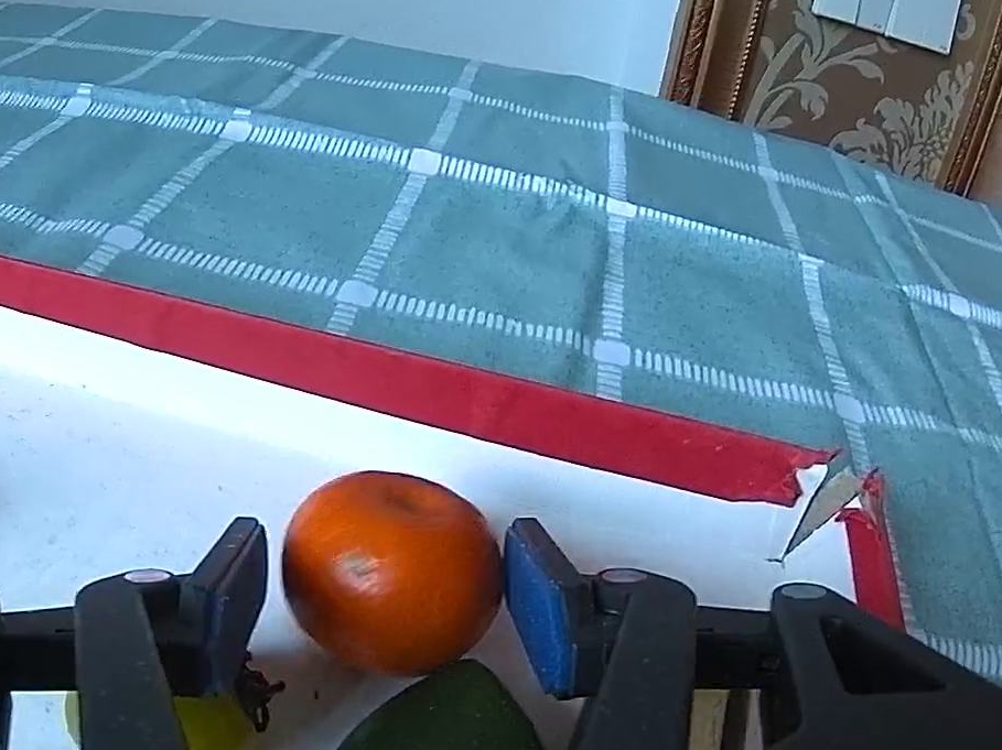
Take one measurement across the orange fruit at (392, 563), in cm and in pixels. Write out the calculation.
Real span ≈ 3.9 cm
Endpoints: (388, 676), (397, 472)
Apparent span = √((397 - 388)² + (676 - 472)²) = 204 px
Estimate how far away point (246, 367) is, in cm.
20.8
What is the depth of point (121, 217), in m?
0.307
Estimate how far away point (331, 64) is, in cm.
46.7
